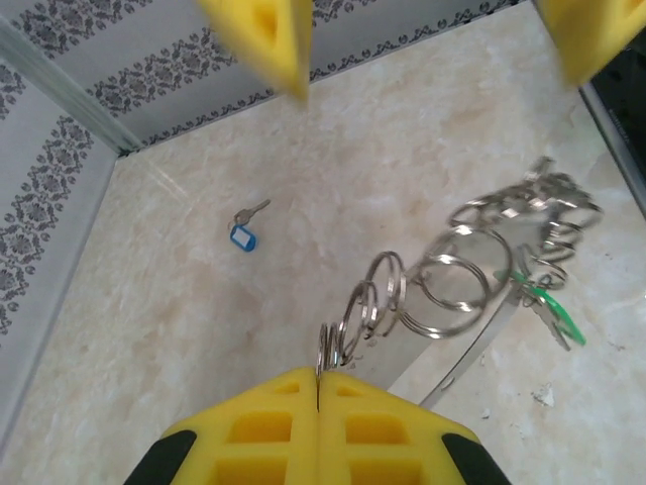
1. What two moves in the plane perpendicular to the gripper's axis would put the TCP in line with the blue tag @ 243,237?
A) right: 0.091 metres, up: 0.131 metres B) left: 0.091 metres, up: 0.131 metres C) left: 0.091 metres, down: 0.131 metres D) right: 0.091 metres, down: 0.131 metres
C
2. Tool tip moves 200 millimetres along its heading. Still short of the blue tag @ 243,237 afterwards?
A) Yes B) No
A
